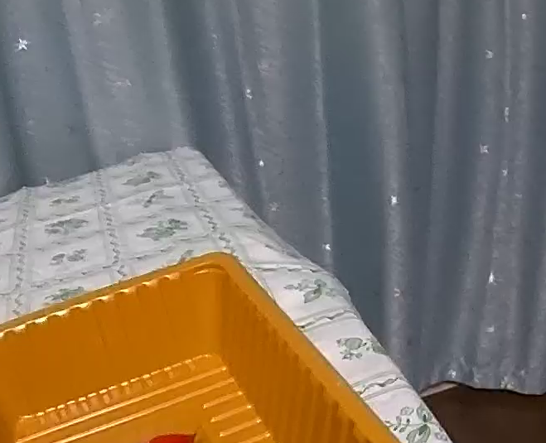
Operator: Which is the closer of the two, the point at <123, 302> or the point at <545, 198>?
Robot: point at <123, 302>
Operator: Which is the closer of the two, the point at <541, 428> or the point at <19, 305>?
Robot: point at <19, 305>
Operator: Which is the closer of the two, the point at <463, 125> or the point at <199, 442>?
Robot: point at <199, 442>
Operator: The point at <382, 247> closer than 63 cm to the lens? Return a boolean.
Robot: false
